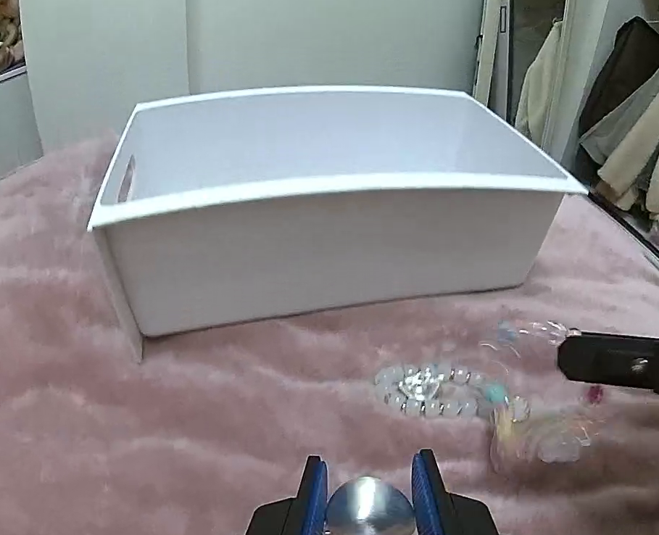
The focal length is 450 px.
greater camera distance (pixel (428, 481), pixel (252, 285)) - pixel (252, 285)
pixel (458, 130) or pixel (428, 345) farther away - pixel (458, 130)
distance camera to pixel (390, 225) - 25.1 centimetres
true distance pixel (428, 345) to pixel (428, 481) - 17.9 centimetres
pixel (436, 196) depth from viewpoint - 24.1 centimetres
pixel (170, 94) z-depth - 97.0 centimetres
